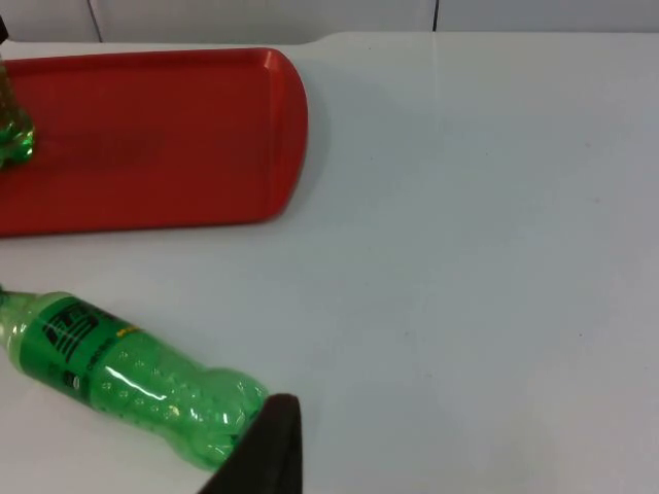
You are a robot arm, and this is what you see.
Guess how far the spot at pixel (28,76) is from the lens. (in cm) -> approx. 68.3 cm
the depth at the spot at pixel (240,373) in cm? -> approx. 40.3 cm
Tell me which of the spot at pixel (115,254) and the spot at pixel (267,364) is more distant from the lens. -> the spot at pixel (115,254)
